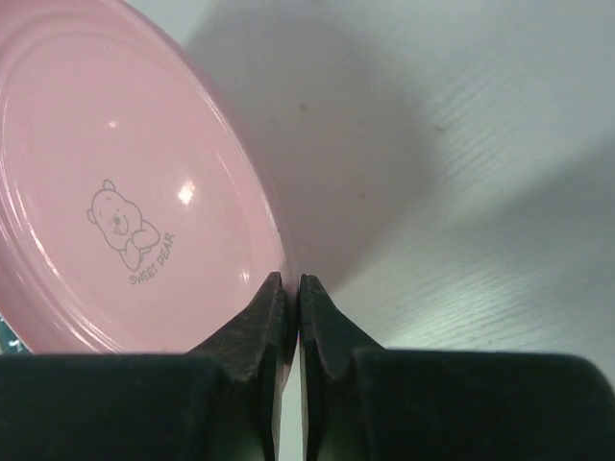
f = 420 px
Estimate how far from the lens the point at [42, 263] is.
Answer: 21.8 cm
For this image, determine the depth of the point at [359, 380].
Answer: 3.9 cm
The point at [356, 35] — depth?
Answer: 18.4 cm
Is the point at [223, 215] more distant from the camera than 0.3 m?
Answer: No
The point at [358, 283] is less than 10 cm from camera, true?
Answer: No
